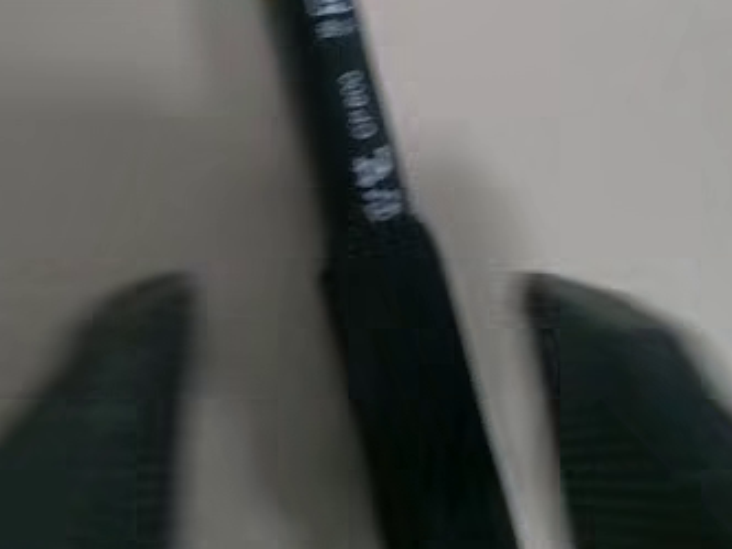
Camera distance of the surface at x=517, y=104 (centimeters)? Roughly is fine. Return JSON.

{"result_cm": 12}

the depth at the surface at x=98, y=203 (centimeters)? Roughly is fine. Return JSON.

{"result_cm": 10}

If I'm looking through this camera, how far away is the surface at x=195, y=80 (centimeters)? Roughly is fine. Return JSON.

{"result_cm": 11}

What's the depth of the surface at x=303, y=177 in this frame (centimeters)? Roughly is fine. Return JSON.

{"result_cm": 11}

